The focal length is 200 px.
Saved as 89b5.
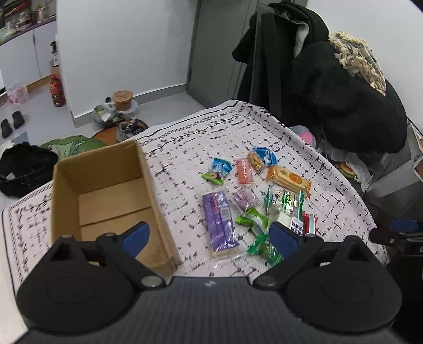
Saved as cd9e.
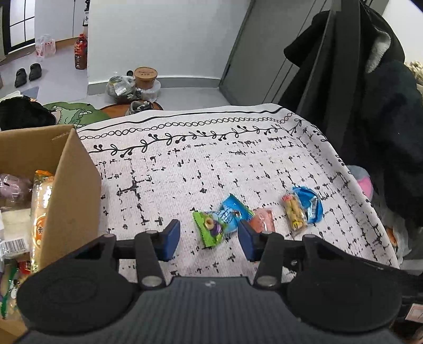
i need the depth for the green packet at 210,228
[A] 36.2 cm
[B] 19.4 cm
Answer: B
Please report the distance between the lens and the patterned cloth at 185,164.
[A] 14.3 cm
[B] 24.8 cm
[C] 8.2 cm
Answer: B
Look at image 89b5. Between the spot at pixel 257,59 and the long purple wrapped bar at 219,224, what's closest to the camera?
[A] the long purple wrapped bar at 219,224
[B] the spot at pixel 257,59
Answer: A
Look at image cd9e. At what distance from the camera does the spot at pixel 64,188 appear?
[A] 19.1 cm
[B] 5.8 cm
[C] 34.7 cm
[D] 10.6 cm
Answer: D
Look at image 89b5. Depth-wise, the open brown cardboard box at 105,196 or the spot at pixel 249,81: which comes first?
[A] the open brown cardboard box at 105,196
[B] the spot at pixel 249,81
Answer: A
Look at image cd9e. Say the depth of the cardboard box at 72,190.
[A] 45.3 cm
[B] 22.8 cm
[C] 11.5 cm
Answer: C
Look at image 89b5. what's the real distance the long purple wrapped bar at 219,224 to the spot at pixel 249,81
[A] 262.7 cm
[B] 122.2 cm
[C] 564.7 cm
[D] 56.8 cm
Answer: D
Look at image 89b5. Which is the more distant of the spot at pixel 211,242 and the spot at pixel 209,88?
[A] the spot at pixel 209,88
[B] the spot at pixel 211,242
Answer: A
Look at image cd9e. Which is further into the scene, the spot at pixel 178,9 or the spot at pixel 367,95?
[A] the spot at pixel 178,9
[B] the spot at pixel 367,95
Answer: A
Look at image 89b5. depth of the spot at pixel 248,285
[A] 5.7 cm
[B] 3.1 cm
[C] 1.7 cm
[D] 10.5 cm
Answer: A
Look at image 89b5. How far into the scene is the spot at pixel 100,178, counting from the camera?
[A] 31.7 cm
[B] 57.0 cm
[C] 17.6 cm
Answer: A
